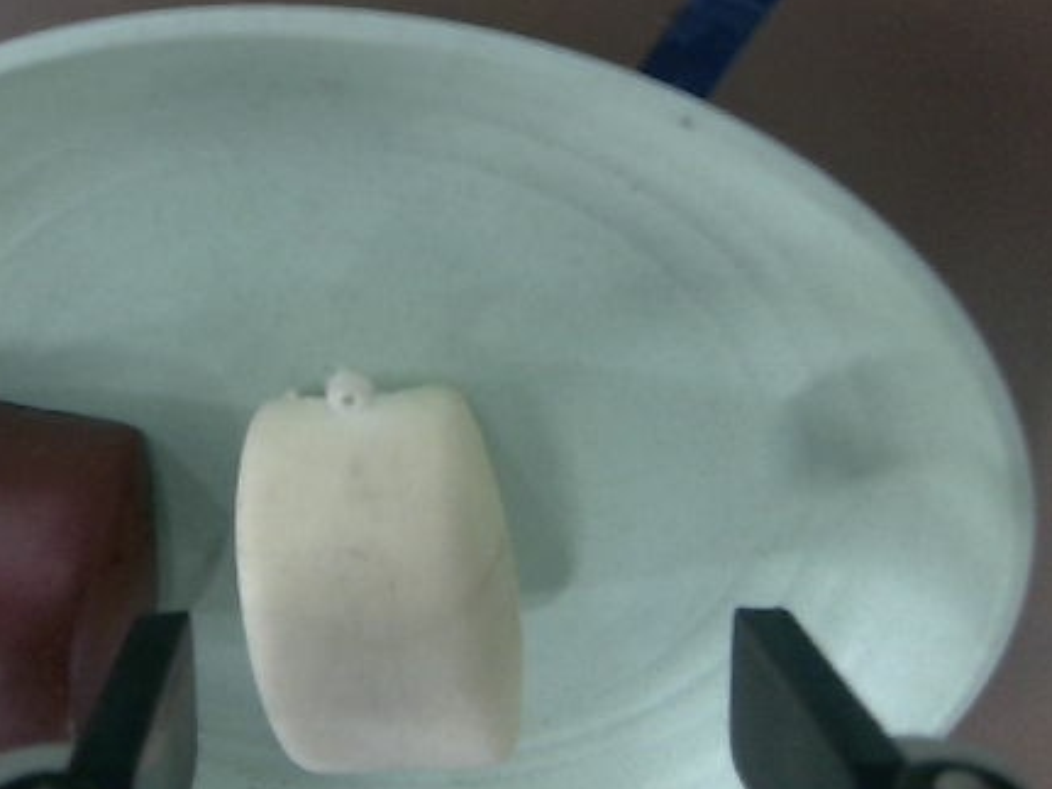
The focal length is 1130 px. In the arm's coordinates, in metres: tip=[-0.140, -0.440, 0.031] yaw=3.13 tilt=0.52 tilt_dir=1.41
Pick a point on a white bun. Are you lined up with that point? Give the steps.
White bun: at (379, 570)
Spot straight below the gripper: (457, 658)
Offset right in the picture ≈ -0.011 m
Offset up in the picture ≈ 0.019 m
Picture right, in the arm's axes = (cos(yaw), sin(yaw)) = (cos(3.13), sin(3.13)) = (-1.000, 0.012)
Picture up, in the arm's axes = (-sin(yaw), cos(yaw)) = (-0.012, -1.000)
Move = offset right * picture right + offset up * picture up = -0.011 * (-1.000, 0.012) + 0.019 * (-0.012, -1.000) = (0.011, -0.019) m
Target = tip + move = (-0.140, -0.440) + (0.011, -0.019) = (-0.129, -0.459) m
Length of the move = sqrt(0.011^2 + (-0.019)^2) = 0.022 m
Lined up (within 0.02 m)? 0.022 >= 0.02, so no
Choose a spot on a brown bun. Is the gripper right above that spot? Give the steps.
Brown bun: at (1, 565)
Spot straight below the gripper: (457, 658)
Offset right in the picture ≈ -0.065 m
Offset up in the picture ≈ 0.011 m
Picture right, in the arm's axes = (cos(yaw), sin(yaw)) = (cos(3.13), sin(3.13)) = (-1.000, 0.012)
Picture up, in the arm's axes = (-sin(yaw), cos(yaw)) = (-0.012, -1.000)
Move = offset right * picture right + offset up * picture up = -0.065 * (-1.000, 0.012) + 0.011 * (-0.012, -1.000) = (0.065, -0.012) m
Target = tip + move = (-0.140, -0.440) + (0.065, -0.012) = (-0.075, -0.452) m
Length of the move = sqrt(0.065^2 + (-0.012)^2) = 0.066 m
Lined up (within 0.02 m)? 0.066 >= 0.02, so no
